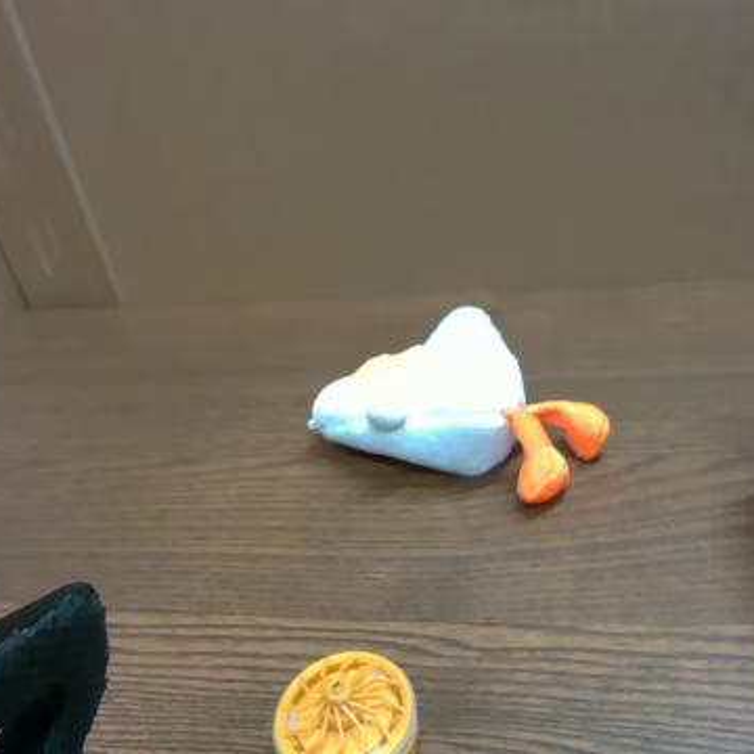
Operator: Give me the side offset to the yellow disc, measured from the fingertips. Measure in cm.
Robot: left: 3.4
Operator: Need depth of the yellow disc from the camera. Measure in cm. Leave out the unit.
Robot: 24.6
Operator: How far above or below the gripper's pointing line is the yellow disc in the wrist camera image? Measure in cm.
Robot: down: 14.1
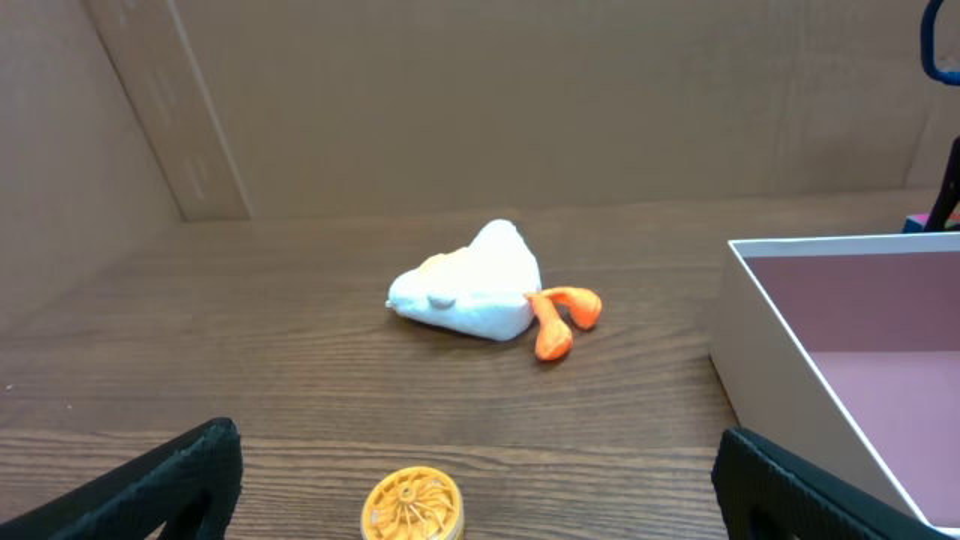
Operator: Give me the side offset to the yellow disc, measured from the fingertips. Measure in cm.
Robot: left: 3.4
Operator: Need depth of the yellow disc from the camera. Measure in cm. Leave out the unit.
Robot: 24.6
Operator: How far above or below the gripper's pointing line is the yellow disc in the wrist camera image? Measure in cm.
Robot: down: 14.1
